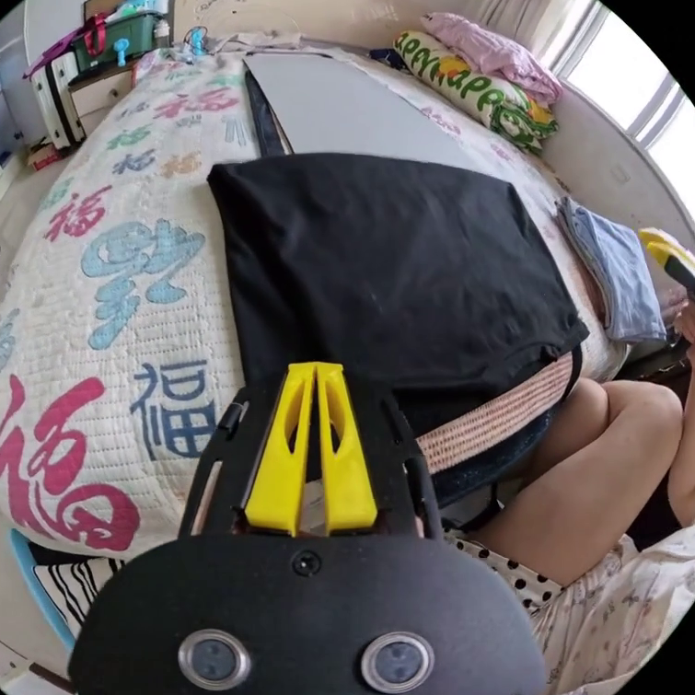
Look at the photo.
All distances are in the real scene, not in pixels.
point <286, 236> → point <519, 300> length:
38.4 centimetres
point <519, 300> camera distance:
38.9 centimetres
depth at point <158, 202>:
29.6 centimetres
farther one between point <286, 236> and point <188, 454>:
Point <286, 236>
